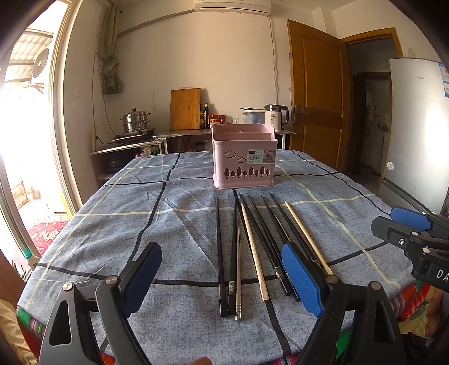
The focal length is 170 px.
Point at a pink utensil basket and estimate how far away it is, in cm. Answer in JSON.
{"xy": [243, 157], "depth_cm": 37.3}
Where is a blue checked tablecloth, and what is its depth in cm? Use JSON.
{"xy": [112, 224], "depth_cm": 26.6}
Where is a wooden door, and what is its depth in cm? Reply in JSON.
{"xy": [317, 93], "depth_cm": 126.9}
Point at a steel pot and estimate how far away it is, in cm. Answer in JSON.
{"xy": [134, 120], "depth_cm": 128.7}
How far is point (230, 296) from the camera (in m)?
0.156
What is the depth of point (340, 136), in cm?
149.2
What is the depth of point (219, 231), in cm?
25.5
